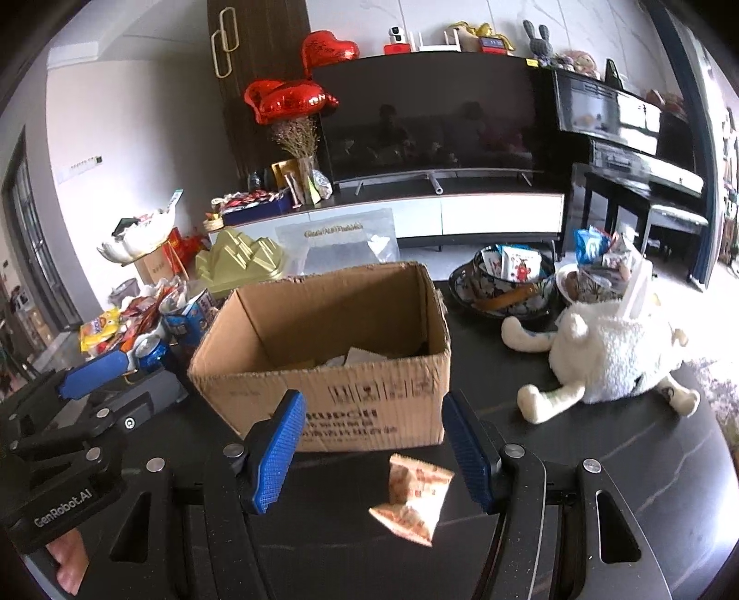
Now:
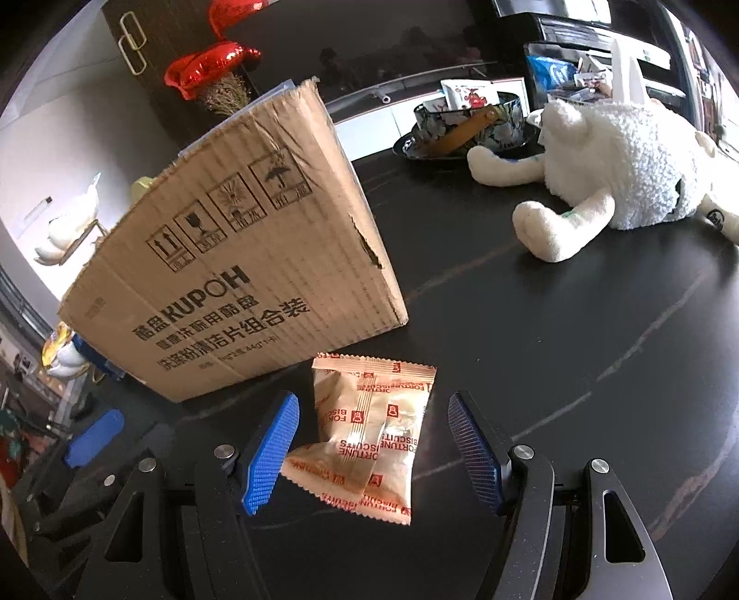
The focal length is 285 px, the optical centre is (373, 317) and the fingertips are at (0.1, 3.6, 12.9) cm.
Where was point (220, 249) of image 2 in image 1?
[372, 402]
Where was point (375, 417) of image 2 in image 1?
[425, 495]
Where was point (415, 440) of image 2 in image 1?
[441, 506]
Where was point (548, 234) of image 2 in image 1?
[534, 411]
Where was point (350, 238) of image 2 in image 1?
[437, 412]
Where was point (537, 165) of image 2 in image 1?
[547, 343]
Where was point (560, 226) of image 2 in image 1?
[542, 406]
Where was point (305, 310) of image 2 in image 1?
[395, 432]
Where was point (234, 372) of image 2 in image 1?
[323, 447]
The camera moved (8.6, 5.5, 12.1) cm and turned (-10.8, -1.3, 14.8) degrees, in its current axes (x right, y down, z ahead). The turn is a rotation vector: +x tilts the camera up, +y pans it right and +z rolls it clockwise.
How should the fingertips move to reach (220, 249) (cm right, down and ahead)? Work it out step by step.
In image 1: (372, 402)
Lens distortion: too large to triangulate
Estimated depth ≈ 11.4 cm
Right of the camera ≈ -7.0 cm
Down from the camera ≈ -3.1 cm
Offset = (right, down, depth) - fingertips = (-7.0, -3.1, 11.4) - (0.1, 3.6, 12.9) = (-7.1, -6.7, -1.5) cm
If I closed now, would that point be between the fingertips? no
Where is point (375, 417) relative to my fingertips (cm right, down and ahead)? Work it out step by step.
In image 1: (425, 495)
Lens distortion: too large to triangulate
Estimated depth ≈ 12.3 cm
Right of the camera ≈ 0.1 cm
Down from the camera ≈ 4.5 cm
Offset = (right, down, depth) - fingertips = (0.1, 4.5, 12.3) - (0.1, 3.6, 12.9) = (0.0, 0.9, -0.6) cm
If I closed now, would that point be between the fingertips? yes
